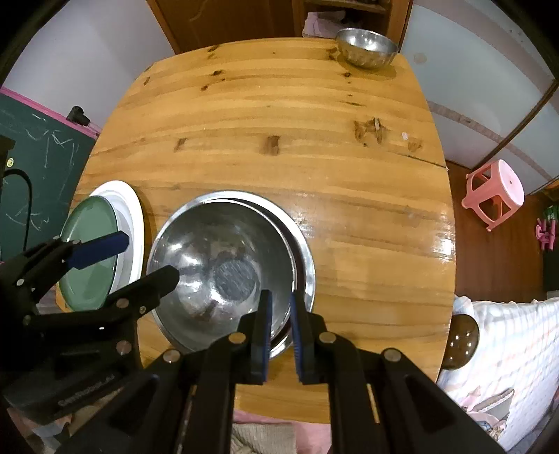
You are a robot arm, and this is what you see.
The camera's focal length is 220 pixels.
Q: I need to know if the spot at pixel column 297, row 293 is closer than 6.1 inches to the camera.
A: Yes
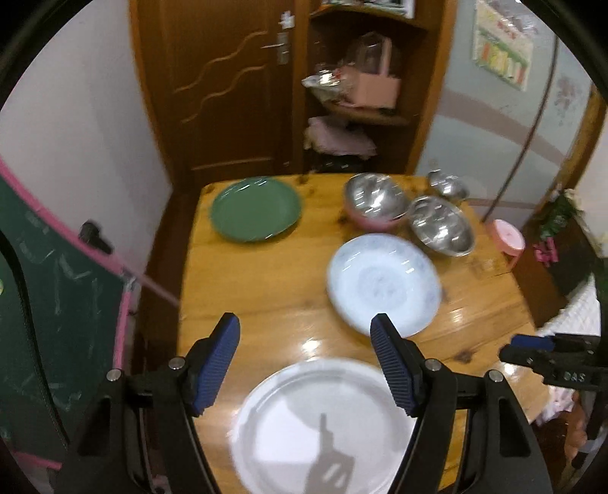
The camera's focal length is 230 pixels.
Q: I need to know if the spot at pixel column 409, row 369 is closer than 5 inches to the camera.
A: Yes
